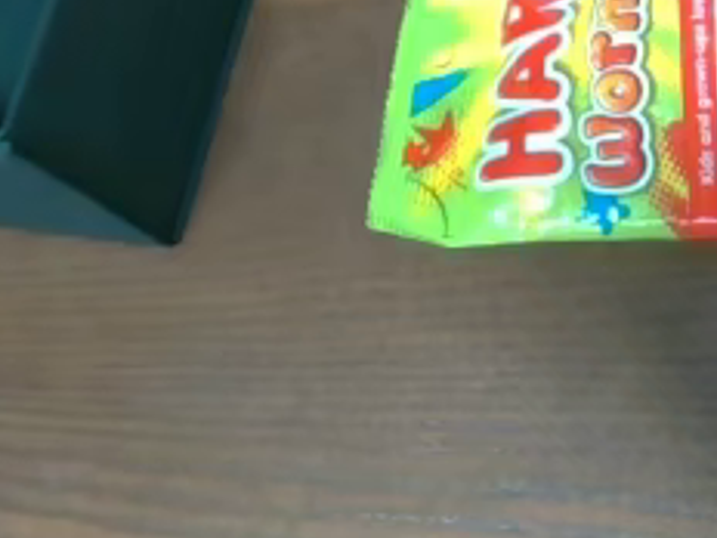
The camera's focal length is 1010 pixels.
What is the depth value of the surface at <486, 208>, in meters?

0.26

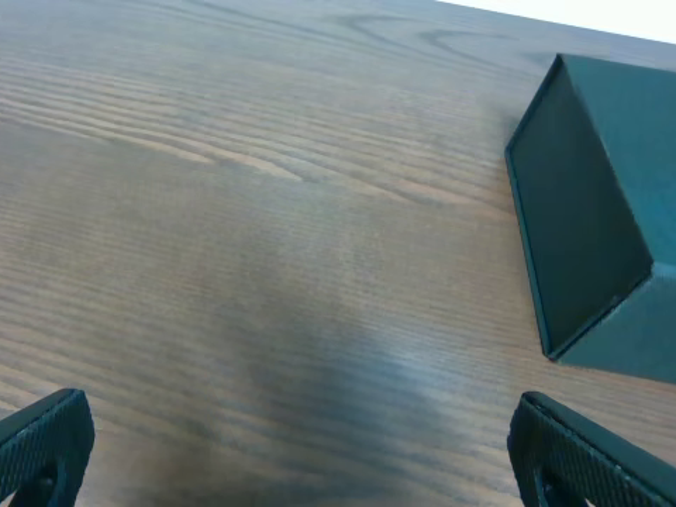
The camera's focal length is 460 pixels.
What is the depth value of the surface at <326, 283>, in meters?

0.26

